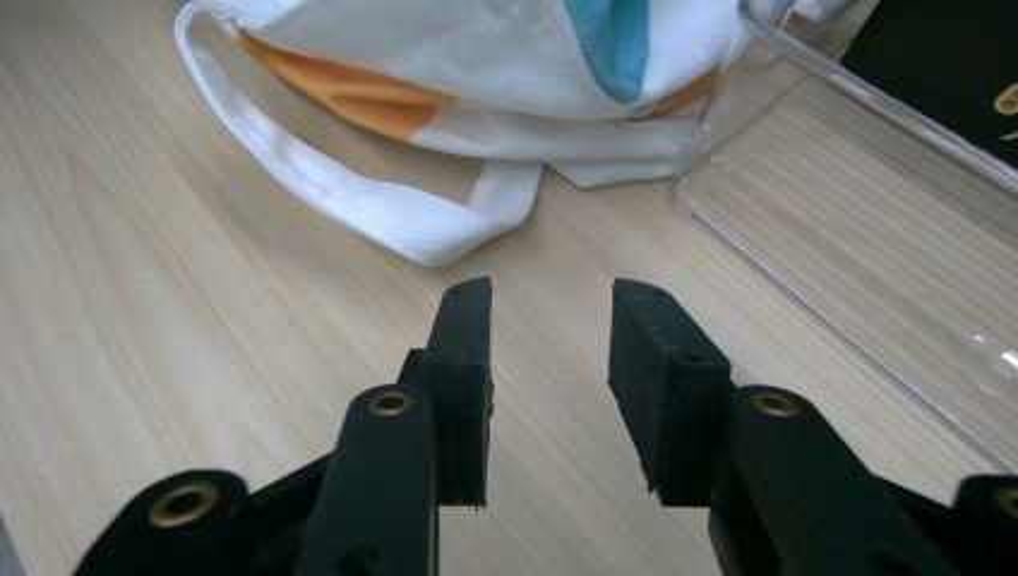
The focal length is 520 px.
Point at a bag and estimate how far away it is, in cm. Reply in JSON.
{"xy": [524, 85], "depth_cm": 14.6}
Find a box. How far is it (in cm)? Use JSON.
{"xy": [858, 200], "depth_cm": 19.2}
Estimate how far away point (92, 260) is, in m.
0.19
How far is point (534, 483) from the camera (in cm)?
15.2
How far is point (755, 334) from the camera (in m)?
0.17
